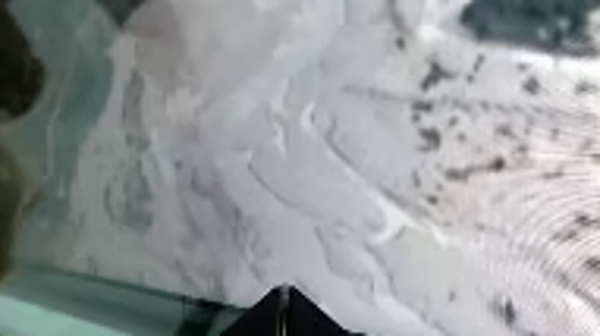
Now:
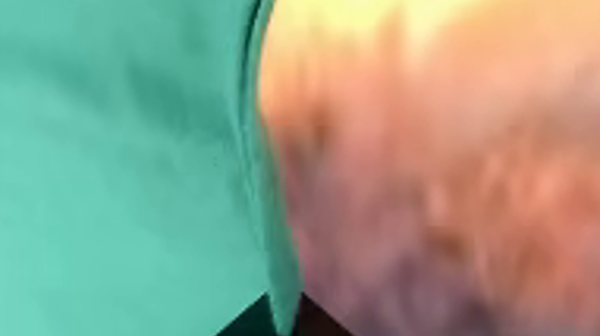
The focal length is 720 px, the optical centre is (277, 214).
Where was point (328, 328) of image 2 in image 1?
on the gripper
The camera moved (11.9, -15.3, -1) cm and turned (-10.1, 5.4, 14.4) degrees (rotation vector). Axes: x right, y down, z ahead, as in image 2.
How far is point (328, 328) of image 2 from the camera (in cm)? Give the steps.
Same point in image 1: it moves with the camera, so can't triangulate
Estimated depth ≈ 14.3 cm
